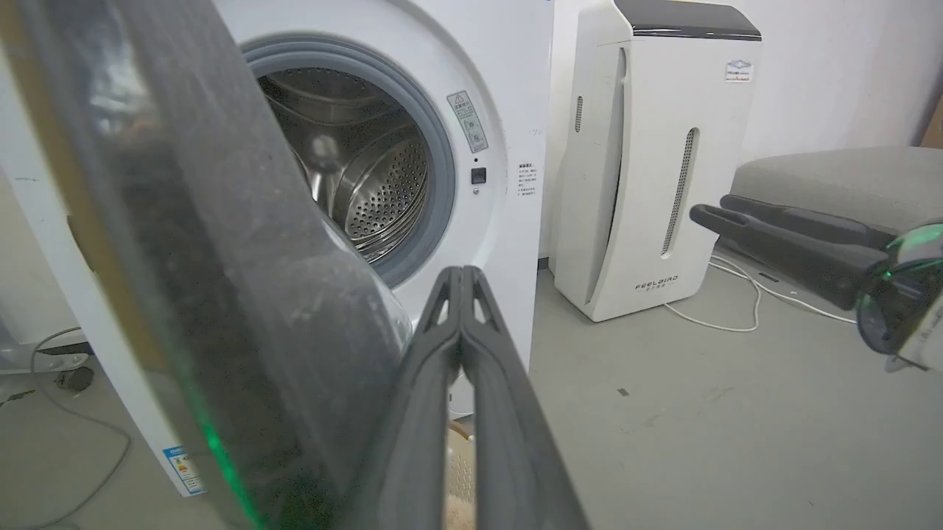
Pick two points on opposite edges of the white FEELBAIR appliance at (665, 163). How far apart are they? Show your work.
Real size: about 41.2 cm
Edges: (565, 151), (733, 172)
Size in pixels = sqrt((733 - 565)^2 + (172 - 151)^2) = 169 px
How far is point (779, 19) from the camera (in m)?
1.057
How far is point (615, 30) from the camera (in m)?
0.677
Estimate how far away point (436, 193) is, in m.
0.499
